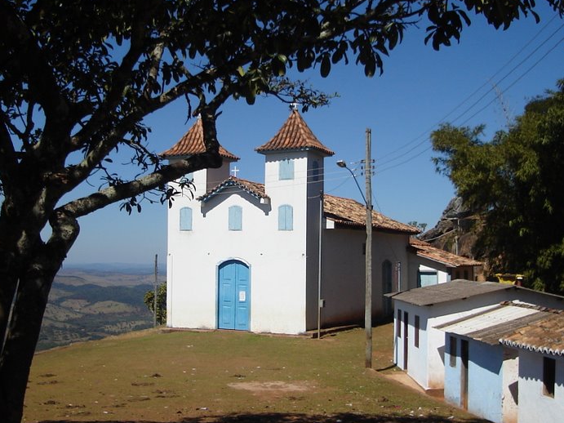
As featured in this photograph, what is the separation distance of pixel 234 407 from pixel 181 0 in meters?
8.03

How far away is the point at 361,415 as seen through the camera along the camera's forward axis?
38.9 feet

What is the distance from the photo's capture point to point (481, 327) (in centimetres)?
1416

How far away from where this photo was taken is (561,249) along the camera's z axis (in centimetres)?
2037

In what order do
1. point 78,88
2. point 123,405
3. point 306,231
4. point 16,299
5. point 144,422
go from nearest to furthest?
point 16,299
point 78,88
point 144,422
point 123,405
point 306,231

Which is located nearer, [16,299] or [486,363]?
[16,299]

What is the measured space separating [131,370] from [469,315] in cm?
881

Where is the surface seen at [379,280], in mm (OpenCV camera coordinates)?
(4600, 3277, 31149)

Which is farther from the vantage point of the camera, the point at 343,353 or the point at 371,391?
the point at 343,353

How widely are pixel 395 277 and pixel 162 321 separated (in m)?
11.9

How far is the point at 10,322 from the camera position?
5.68m

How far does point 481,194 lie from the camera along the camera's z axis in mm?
23619

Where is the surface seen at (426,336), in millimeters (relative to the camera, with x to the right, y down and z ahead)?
(3497, 3019, 15943)

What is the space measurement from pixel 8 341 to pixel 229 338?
19.0 meters

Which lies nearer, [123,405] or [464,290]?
[123,405]

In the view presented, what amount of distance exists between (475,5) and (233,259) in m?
20.7

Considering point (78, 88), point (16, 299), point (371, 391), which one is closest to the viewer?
point (16, 299)

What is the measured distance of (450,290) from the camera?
17.3 m

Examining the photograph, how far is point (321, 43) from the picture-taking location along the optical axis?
6.68m

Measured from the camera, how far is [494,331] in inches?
519

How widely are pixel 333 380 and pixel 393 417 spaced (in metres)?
4.39

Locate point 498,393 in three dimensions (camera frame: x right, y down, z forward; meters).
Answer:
(4.12, 3.46, 12.57)

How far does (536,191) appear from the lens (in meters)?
20.5
